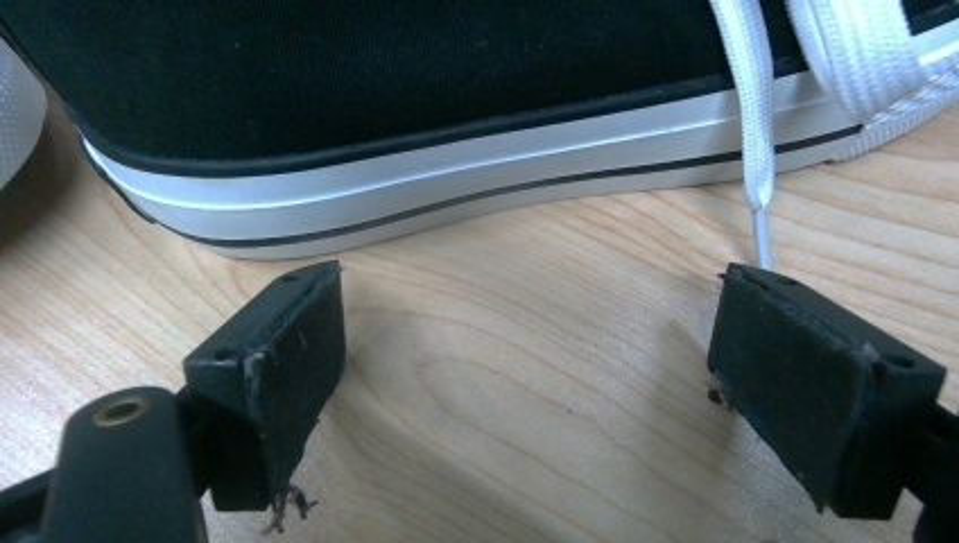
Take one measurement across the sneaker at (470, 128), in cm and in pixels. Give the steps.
Physical size ≈ 21.7 cm
Edges: (80, 128), (910, 128)
Size in pixels = 910 − 80 = 830 px
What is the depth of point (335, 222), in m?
0.130
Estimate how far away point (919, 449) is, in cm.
6.5
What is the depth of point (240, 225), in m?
0.125
